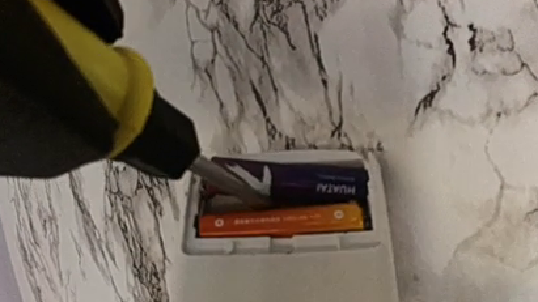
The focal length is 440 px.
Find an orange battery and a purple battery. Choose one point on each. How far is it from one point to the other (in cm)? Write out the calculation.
Orange battery: at (339, 217), depth: about 10.9 cm
Purple battery: at (289, 182), depth: about 11.5 cm
Offset in the image plane: about 1.5 cm
Depth offset = 11.5 - 10.9 = 0.6 cm
Distance = sqrt(offset in the image plane^2 + depth offset^2) = sqrt(1.5^2 + 0.6^2) = 1.6 cm
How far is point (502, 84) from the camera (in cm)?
10.1
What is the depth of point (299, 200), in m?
0.11
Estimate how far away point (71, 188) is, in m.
0.27
